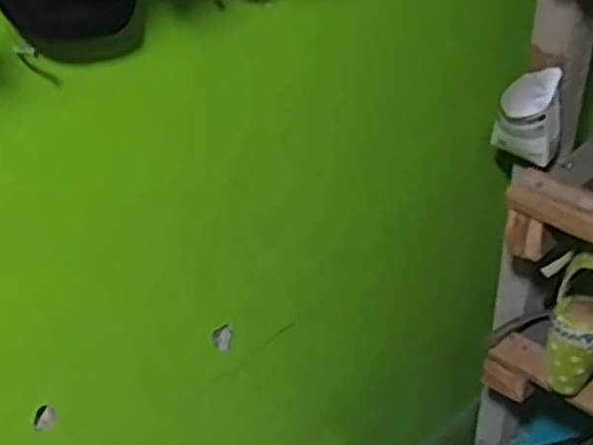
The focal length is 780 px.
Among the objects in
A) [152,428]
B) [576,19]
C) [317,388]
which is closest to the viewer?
[152,428]

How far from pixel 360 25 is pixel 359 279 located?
0.853ft

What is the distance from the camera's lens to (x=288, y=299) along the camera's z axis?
0.672 meters

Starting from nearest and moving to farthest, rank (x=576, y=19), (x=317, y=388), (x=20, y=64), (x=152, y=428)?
1. (x=20, y=64)
2. (x=152, y=428)
3. (x=576, y=19)
4. (x=317, y=388)

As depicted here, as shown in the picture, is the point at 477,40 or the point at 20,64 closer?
the point at 20,64

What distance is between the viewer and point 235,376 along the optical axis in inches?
25.41

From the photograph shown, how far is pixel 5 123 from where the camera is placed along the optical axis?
1.355ft

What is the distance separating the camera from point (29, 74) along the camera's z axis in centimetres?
41.0

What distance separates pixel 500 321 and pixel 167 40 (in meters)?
0.560

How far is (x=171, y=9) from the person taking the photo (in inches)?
17.93

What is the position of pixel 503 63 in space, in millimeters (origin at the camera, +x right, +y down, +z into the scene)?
(188, -143, 725)

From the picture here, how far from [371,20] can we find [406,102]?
10.2 cm

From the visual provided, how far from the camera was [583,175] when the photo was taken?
2.753ft

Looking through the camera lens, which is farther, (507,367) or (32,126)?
(507,367)

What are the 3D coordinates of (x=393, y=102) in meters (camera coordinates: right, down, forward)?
(0.083, -0.101, 0.679)

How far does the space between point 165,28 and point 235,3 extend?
5.3cm

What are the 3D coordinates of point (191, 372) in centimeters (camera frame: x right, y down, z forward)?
(-8.2, 11.8, 60.6)

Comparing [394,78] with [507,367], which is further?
[507,367]

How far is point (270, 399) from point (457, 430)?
434mm

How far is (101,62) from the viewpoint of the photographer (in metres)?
0.439

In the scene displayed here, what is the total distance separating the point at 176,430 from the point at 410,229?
1.033 ft

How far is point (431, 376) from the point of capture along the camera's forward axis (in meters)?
0.933

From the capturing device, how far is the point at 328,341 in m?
0.751
